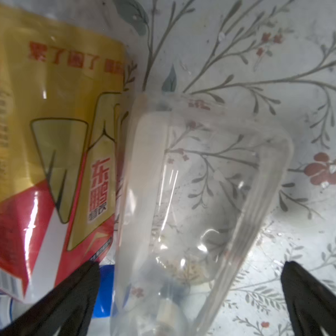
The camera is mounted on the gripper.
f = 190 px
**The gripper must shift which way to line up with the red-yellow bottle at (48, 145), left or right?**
left

